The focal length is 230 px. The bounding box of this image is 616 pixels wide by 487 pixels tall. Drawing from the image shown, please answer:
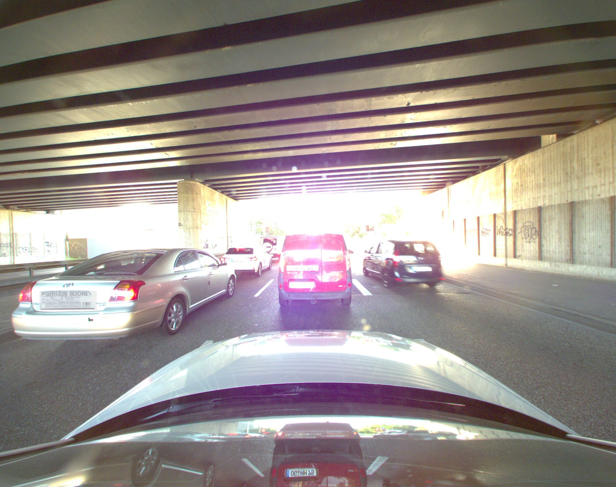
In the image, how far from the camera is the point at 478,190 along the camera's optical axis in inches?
469

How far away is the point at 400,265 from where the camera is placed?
6780 millimetres

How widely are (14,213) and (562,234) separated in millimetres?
36609

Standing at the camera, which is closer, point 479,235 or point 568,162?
point 568,162

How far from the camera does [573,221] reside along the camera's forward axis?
753 centimetres

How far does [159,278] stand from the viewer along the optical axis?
3.56 metres

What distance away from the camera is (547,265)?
27.7 ft

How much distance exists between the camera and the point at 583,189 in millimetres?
7226

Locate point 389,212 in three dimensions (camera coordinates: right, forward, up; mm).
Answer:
(23079, 68571, 8773)

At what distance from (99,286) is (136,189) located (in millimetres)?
16514

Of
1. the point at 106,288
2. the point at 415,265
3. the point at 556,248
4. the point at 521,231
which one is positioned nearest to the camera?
the point at 106,288

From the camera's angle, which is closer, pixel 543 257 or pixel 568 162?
pixel 568 162

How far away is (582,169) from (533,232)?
2.56 metres

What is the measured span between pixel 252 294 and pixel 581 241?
412 inches

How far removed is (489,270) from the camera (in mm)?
9460

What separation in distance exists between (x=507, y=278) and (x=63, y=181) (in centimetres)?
2379

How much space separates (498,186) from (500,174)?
1.70ft

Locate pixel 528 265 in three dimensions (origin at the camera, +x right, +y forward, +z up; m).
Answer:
(8.62, 9.19, -0.91)

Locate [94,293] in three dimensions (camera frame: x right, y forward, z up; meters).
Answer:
(-2.92, 3.09, -0.68)

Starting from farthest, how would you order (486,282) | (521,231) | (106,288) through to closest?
(521,231), (486,282), (106,288)

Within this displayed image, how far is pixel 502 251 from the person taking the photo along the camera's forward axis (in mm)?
10462

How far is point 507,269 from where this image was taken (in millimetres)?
9475

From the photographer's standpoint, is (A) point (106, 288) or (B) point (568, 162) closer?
(A) point (106, 288)
